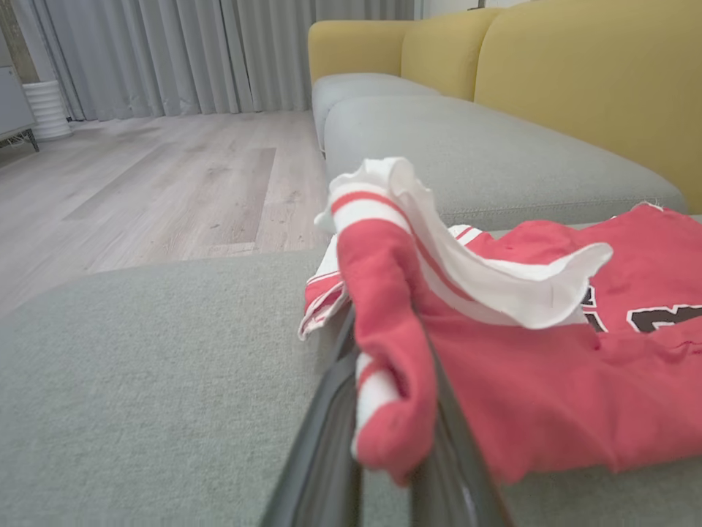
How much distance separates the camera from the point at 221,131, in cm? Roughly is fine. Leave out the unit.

264

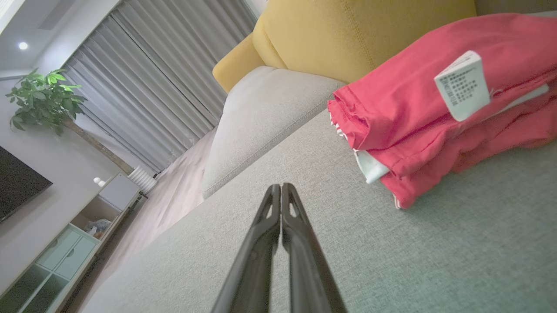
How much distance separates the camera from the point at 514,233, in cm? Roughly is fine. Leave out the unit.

12

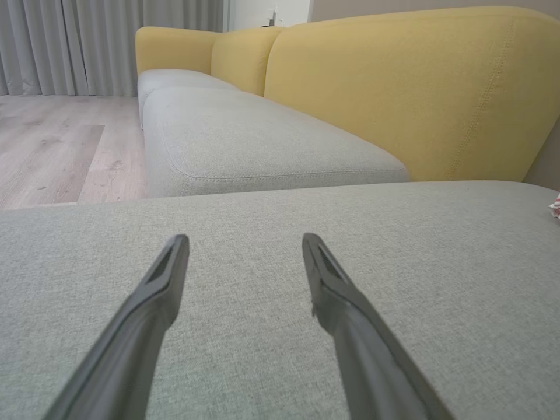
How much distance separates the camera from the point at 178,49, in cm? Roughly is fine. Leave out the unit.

232

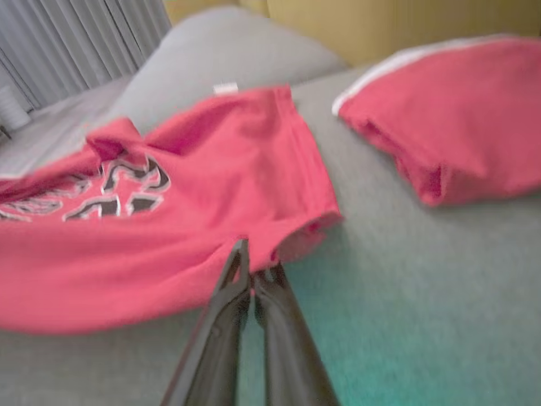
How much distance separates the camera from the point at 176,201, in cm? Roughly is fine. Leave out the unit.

19

